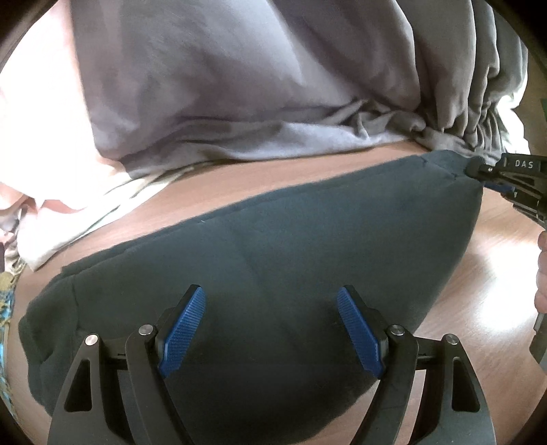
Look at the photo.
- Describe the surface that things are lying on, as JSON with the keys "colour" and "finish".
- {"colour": "light brown", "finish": "smooth and slightly shiny"}
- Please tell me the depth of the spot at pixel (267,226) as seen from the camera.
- around 168 millimeters
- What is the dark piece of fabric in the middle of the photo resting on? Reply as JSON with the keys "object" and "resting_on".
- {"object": "dark fabric", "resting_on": "light brown surface"}
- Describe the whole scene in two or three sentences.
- A dark piece of fabric is spread out on a smooth surface, with crumpled grey fabric and some pale fabric behind it. Black gripper fingers with blue tips reach in from the bottom edge, and another black gripper is at the right, by a corner of the dark fabric.
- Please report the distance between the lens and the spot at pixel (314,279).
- around 139 millimeters
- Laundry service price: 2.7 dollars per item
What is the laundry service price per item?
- 2.7 dollars
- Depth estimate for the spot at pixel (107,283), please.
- around 137 millimeters
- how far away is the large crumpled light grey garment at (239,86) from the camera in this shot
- around 191 millimeters
